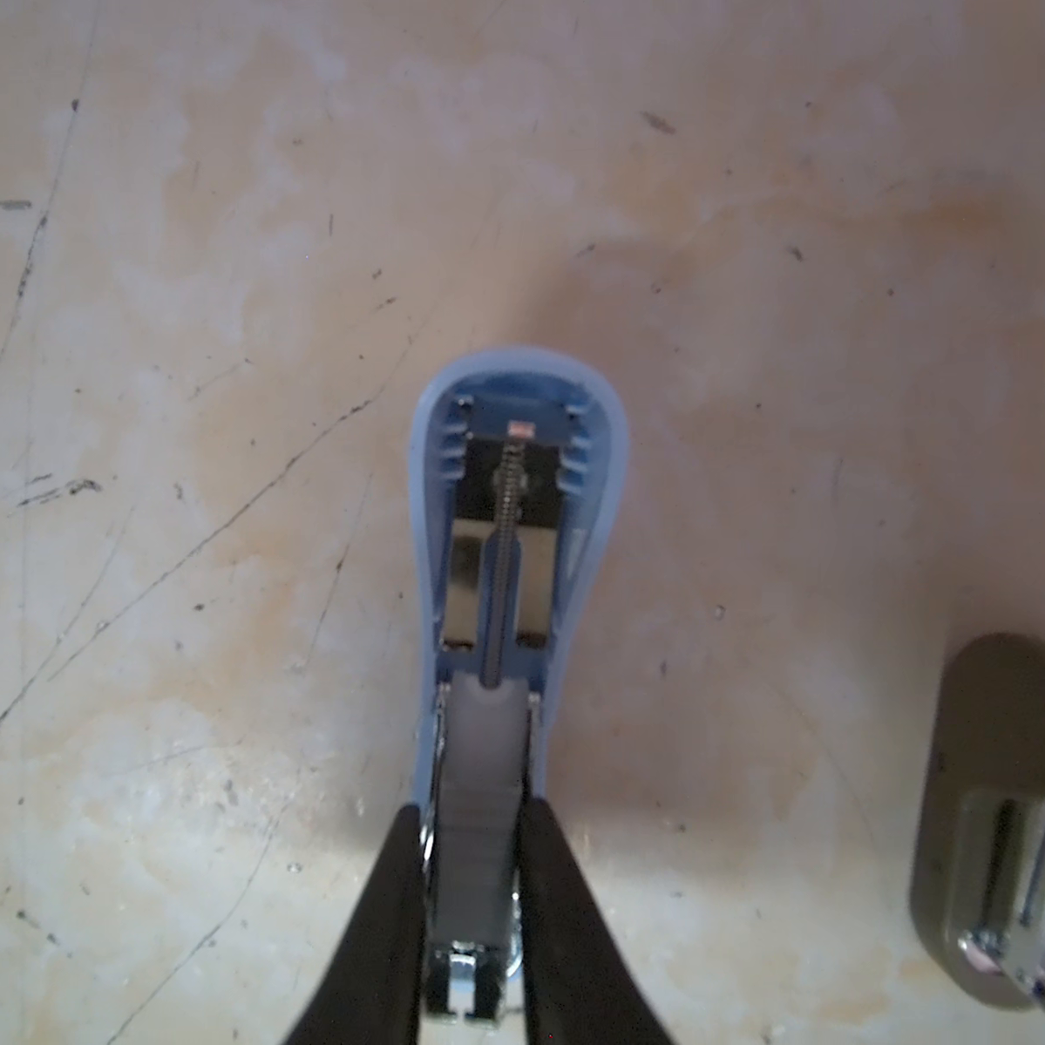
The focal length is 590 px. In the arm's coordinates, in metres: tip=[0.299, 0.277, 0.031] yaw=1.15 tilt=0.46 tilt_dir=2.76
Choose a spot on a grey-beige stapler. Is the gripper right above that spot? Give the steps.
Grey-beige stapler: pixel (1014, 815)
Going straight down, the gripper lands at: (461, 782)
Gap right in the picture ≈ 0.095 m
Gap up in the picture ≈ 0.001 m
Picture right, in the arm's axes = (cos(yaw), sin(yaw)) = (cos(1.15), sin(1.15)) = (0.408, 0.913)
Picture up, in the arm's axes = (-sin(yaw), cos(yaw)) = (-0.913, 0.408)
Move = gap right × picture right + gap up × picture up = 0.095 × (0.408, 0.913) + 0.001 × (-0.913, 0.408) = (0.038, 0.087) m
Goal = tip + move = (0.299, 0.277) + (0.038, 0.087) = (0.337, 0.364) m
Distance to move = √(0.038² + 0.087²) = 0.095 m
Lined up (within 0.02 m)? 0.095 ≥ 0.02, so no
